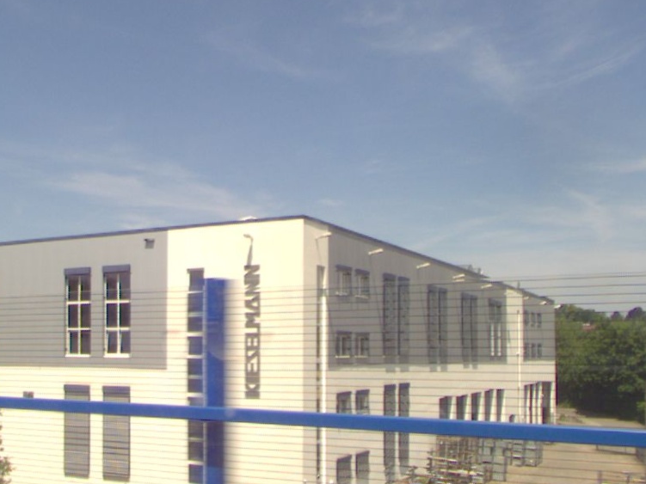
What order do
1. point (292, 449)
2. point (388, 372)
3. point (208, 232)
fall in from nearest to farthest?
point (292, 449) < point (208, 232) < point (388, 372)

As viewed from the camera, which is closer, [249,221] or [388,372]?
[249,221]

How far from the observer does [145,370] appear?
4818 cm

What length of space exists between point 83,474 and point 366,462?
17425mm

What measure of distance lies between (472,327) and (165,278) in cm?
3714

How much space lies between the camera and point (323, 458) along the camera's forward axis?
153ft

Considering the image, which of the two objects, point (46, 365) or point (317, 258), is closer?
point (317, 258)

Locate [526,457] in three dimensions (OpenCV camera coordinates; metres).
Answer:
(17.22, 17.91, 75.44)

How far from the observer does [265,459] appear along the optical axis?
146 feet

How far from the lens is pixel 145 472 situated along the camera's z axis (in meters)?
47.4

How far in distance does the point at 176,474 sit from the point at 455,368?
31726 millimetres

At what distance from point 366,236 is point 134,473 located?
19.9 m

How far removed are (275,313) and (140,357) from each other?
29.9ft

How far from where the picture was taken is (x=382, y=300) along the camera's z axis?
56.1 meters

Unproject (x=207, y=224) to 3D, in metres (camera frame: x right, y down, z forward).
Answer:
(-6.55, -0.99, 47.58)

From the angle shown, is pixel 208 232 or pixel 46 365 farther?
pixel 46 365

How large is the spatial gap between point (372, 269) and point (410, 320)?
27.0 ft

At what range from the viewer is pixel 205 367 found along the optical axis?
3729 mm

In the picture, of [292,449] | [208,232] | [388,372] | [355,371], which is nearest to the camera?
[292,449]

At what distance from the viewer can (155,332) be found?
4818cm

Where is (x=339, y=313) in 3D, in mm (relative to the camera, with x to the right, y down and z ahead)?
(864, 3950, 49210)

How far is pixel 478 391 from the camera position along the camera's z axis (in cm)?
7892

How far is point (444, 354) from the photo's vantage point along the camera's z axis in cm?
6968
